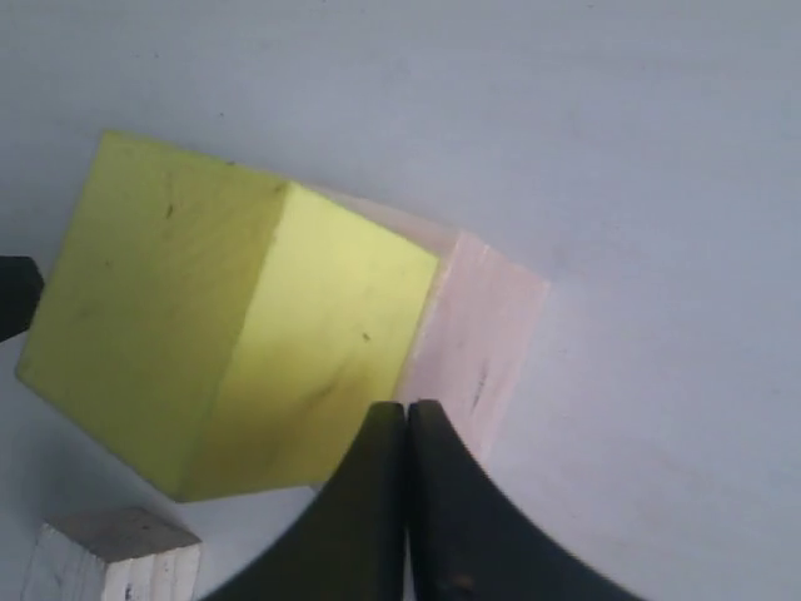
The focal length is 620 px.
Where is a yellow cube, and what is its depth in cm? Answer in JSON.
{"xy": [227, 318], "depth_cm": 11.6}
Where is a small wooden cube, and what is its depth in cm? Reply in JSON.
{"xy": [113, 556], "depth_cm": 25.0}
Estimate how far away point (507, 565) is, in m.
0.07
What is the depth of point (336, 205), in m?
0.13
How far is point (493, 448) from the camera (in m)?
0.23
